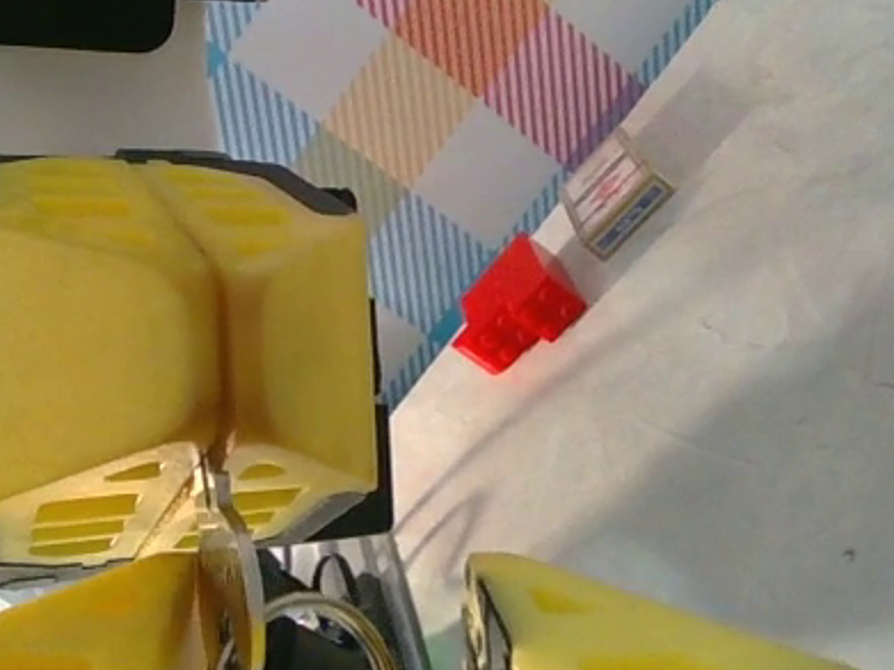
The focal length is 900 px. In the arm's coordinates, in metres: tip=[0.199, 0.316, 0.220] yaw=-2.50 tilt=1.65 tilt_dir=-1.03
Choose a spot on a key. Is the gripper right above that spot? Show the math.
Key: at (220, 561)
Going straight down, the gripper lands at: (333, 598)
Error right in the picture ≈ -0.001 m
Error up in the picture ≈ -0.004 m
Picture right, in the arm's axes = (cos(yaw), sin(yaw)) = (cos(-2.50), sin(-2.50)) = (-0.801, -0.598)
Picture up, in the arm's axes = (-sin(yaw), cos(yaw)) = (0.598, -0.801)
Move = error right × picture right + error up × picture up = -0.001 × (-0.801, -0.598) + (-0.004) × (0.598, -0.801) = (-0.002, 0.004) m
New position = tip + move = (0.199, 0.316) + (-0.002, 0.004) = (0.197, 0.320) m
Distance to move = √((-0.002)² + 0.004²) = 0.004 m
Lined up (within 0.02 m)? 0.004 < 0.02, so yes
